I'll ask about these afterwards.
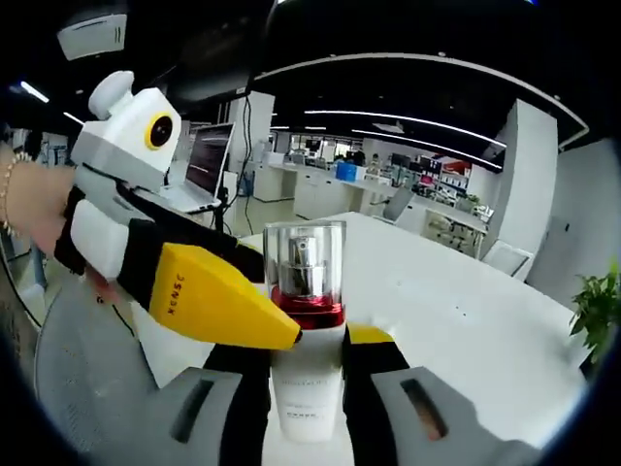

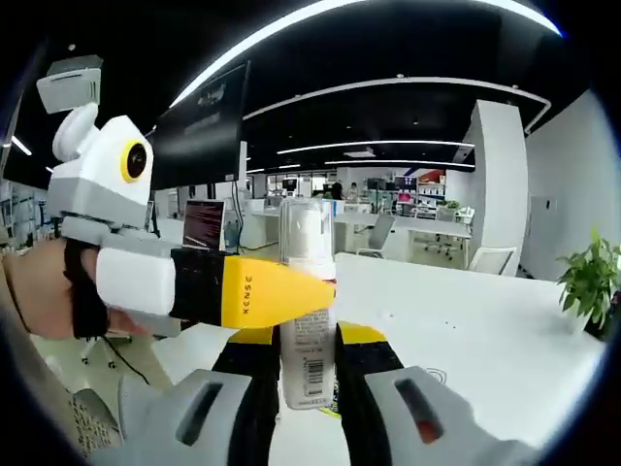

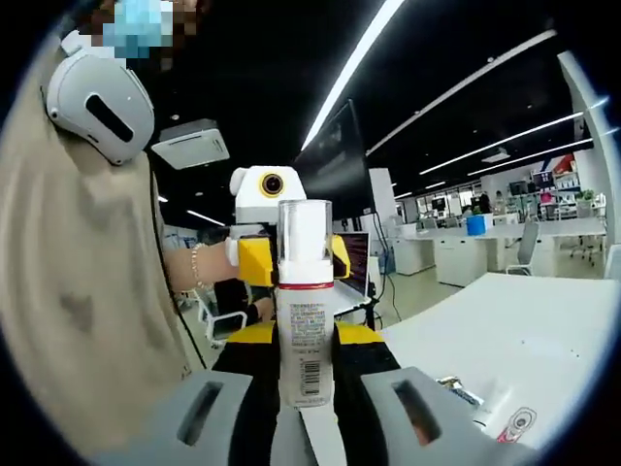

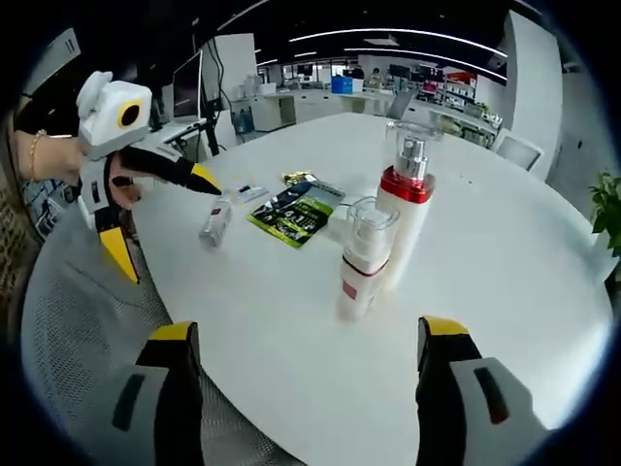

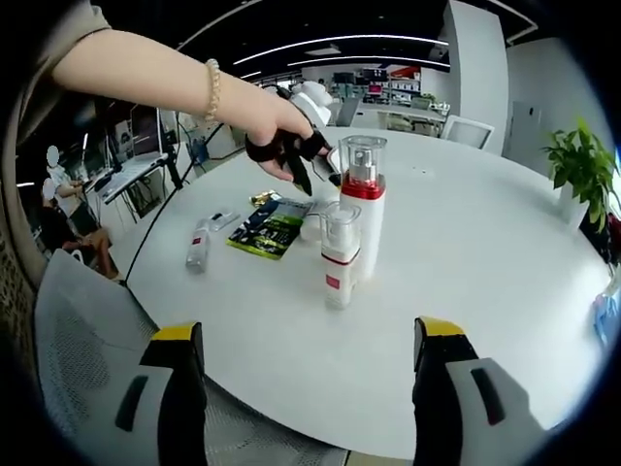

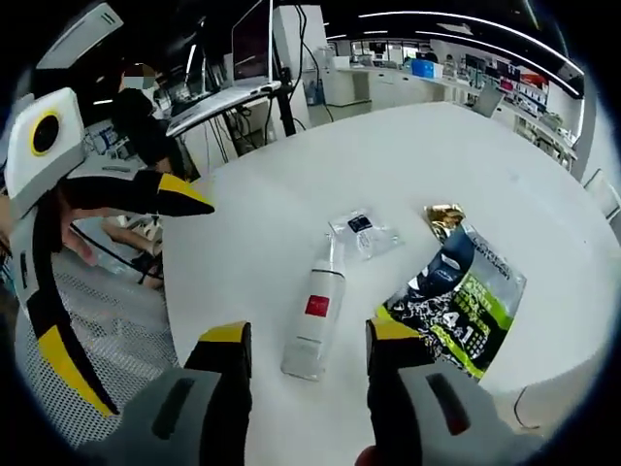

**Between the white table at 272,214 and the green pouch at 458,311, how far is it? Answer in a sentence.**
From the green pouch at 458,311 to the white table at 272,214 it is 0.2m.

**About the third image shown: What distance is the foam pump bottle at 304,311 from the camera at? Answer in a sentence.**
Seen from the camera, the foam pump bottle at 304,311 lies at a depth of 0.1m.

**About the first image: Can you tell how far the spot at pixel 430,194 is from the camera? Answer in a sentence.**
Relative to the camera, the spot at pixel 430,194 sits at a depth of 4.4m.

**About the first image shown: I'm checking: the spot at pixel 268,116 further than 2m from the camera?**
Yes.

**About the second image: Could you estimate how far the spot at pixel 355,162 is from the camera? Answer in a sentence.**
The spot at pixel 355,162 appears at a camera distance of 5.3m.

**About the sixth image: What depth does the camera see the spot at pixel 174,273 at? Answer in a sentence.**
The camera is separated from the spot at pixel 174,273 by 0.2m.

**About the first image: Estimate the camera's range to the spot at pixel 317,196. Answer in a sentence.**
The camera is separated from the spot at pixel 317,196 by 3.0m.

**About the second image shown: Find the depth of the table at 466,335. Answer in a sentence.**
The table at 466,335 lies at roughly 0.4m from the camera.

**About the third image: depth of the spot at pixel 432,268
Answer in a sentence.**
Along the camera's viewing axis, the spot at pixel 432,268 is 3.5m out.

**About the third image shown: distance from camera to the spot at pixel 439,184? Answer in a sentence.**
The spot at pixel 439,184 lies at roughly 4.9m from the camera.

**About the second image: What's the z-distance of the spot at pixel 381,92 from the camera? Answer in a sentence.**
As far as I can tell, the spot at pixel 381,92 is 2.5m from the camera.

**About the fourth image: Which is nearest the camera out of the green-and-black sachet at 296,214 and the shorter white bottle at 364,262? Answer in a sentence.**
Of the green-and-black sachet at 296,214 and the shorter white bottle at 364,262, the lower depth value goes to the shorter white bottle.

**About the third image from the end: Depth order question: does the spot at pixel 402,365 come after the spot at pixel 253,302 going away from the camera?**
No.

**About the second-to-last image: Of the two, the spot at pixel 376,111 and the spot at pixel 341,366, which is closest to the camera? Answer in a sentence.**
Between the spot at pixel 376,111 and the spot at pixel 341,366, the lens is nearest to the spot at pixel 341,366.

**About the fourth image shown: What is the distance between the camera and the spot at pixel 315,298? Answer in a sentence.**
The z-distance from the camera to the spot at pixel 315,298 is 0.2m.

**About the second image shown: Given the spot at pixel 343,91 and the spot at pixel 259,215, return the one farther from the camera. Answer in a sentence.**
Out of the spot at pixel 343,91 and the spot at pixel 259,215, the one further from the camera is the spot at pixel 259,215.

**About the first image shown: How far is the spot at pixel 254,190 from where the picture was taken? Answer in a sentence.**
The range from the camera to the spot at pixel 254,190 is 3.9m.

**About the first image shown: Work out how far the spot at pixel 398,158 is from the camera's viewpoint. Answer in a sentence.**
The depth at the spot at pixel 398,158 is 5.0m.

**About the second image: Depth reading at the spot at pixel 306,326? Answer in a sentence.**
The estimated depth of the spot at pixel 306,326 from the camera is 0.1m.

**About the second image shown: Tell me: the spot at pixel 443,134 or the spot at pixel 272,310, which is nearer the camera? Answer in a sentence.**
Of the spot at pixel 443,134 and the spot at pixel 272,310, the lower depth value goes to the spot at pixel 272,310.

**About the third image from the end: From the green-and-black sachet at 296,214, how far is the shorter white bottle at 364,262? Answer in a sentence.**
The distance separating the green-and-black sachet at 296,214 and the shorter white bottle at 364,262 is roughly 0.2m.

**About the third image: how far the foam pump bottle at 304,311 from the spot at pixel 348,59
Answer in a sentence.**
The straight-line distance between the foam pump bottle at 304,311 and the spot at pixel 348,59 is 1.9m.

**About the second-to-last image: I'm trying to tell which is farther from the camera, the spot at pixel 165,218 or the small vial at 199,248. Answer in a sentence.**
Between the spot at pixel 165,218 and the small vial at 199,248, the greater distance from the camera belongs to the spot at pixel 165,218.

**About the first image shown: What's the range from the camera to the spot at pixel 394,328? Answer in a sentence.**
Seen from the camera, the spot at pixel 394,328 lies at a depth of 0.4m.

